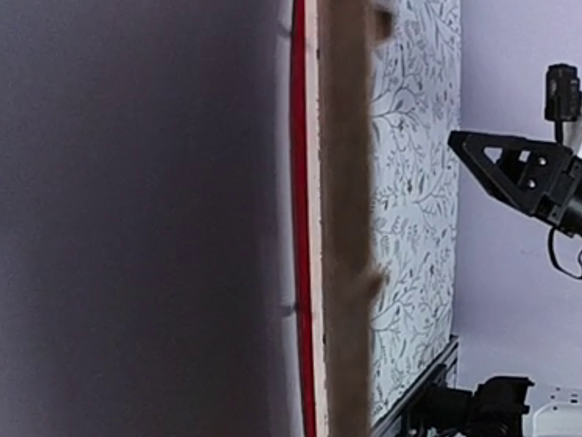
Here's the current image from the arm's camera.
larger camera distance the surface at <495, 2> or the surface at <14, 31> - the surface at <495, 2>
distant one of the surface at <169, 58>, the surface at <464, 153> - the surface at <464, 153>
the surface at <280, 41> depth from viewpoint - 336 millimetres
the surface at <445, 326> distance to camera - 798 millimetres
